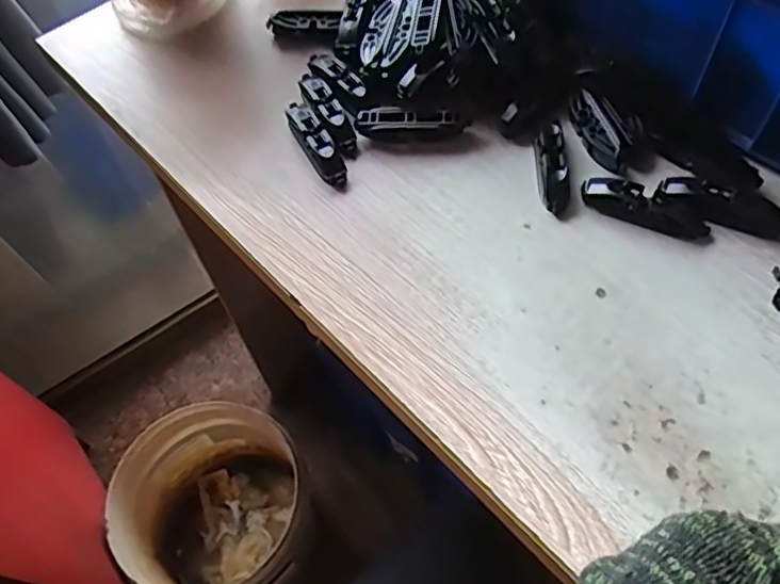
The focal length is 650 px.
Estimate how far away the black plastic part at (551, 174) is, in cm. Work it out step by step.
Edge pixels: (547, 124), (558, 217)
Physical size ~ 6.4 cm
Apparent size = sqrt((558 - 547)**2 + (217 - 124)**2) = 94 px
Depth = focal length * physical size / apparent size = 650 * 6.4 / 94 = 44.3 cm
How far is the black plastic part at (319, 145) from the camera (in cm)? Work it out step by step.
Edge pixels: (290, 103), (344, 187)
Physical size ~ 7.2 cm
Apparent size = sqrt((344 - 290)**2 + (187 - 103)**2) = 100 px
Depth = focal length * physical size / apparent size = 650 * 7.2 / 100 = 46.8 cm
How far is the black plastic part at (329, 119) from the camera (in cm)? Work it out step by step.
Edge pixels: (302, 75), (357, 152)
Physical size ~ 7.1 cm
Apparent size = sqrt((357 - 302)**2 + (152 - 75)**2) = 95 px
Depth = focal length * physical size / apparent size = 650 * 7.1 / 95 = 48.6 cm
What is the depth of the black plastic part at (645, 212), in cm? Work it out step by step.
Edge pixels: (580, 187), (710, 230)
Physical size ~ 8.9 cm
Apparent size = sqrt((710 - 580)**2 + (230 - 187)**2) = 137 px
Depth = focal length * physical size / apparent size = 650 * 8.9 / 137 = 42.2 cm
